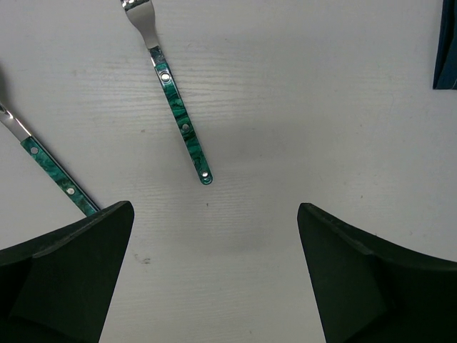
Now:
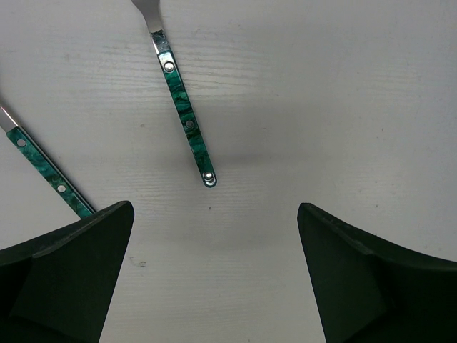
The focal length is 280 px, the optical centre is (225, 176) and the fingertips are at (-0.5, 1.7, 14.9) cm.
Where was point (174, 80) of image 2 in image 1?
[170, 89]
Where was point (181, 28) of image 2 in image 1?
[174, 43]
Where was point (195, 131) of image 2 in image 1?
[190, 133]
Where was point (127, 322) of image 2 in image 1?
[134, 318]
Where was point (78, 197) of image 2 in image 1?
[86, 199]
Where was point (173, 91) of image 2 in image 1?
[170, 98]
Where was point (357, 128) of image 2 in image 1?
[338, 126]
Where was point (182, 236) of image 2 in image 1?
[182, 232]
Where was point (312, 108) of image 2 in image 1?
[296, 109]
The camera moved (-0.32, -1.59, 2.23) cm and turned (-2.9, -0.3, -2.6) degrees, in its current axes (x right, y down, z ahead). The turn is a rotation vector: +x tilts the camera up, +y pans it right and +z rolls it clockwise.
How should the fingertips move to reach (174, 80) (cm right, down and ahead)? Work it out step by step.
Match in image 1: (170, 89)
Lens distortion: small
With the camera's turn undone = (170, 89) rotated by (2.9, 0.3, 2.6) degrees = (175, 71)
Parallax in y = 71 - 80 = -9 px, too small to triangulate
Depth ≈ 21.6 cm
Right of the camera = (x - centre x) · depth / focal length = (174 - 225) · 21.6 / 280 = -3.9 cm
Down from the camera = (y - centre y) · depth / focal length = (80 - 176) · 21.6 / 280 = -7.4 cm
Offset = (right, down, depth) - fingertips = (-3.9, -7.4, 21.6) - (-0.5, 1.7, 14.9) = (-3.4, -9.1, 6.7) cm
Is that point where the fingertips would close? no
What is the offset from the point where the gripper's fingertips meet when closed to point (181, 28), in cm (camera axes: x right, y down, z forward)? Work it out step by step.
Match in image 1: (174, 43)
Lens distortion: small
With the camera's turn undone = (174, 43) rotated by (2.9, 0.3, 2.6) degrees = (181, 23)
Parallax in y = 23 - 28 = -5 px, too small to triangulate
Depth ≈ 21.5 cm
Right of the camera ≈ -3.5 cm
Down from the camera ≈ -11.5 cm
Offset = (right, down, depth) - fingertips = (-3.5, -11.5, 21.5) - (-0.5, 1.7, 14.9) = (-3.0, -13.2, 6.6) cm
Is that point where the fingertips would close? no
